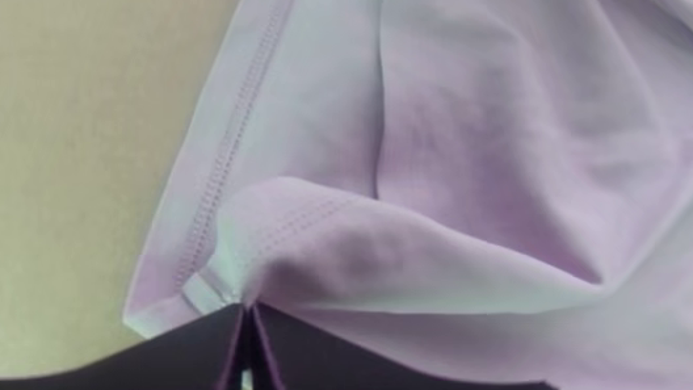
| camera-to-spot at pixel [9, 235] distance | 12.6 centimetres. |
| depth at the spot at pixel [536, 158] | 16.0 centimetres. |
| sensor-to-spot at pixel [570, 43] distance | 17.3 centimetres. |
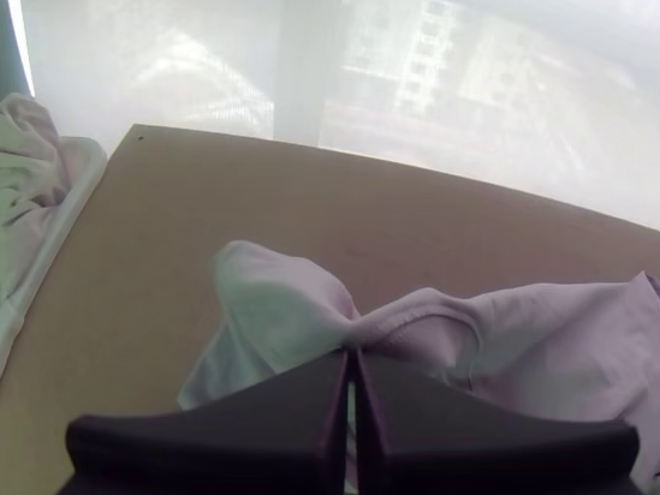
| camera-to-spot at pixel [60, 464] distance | 22.8 centimetres. |
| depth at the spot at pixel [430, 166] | 73.0 centimetres. |
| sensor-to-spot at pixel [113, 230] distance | 36.1 centimetres. |
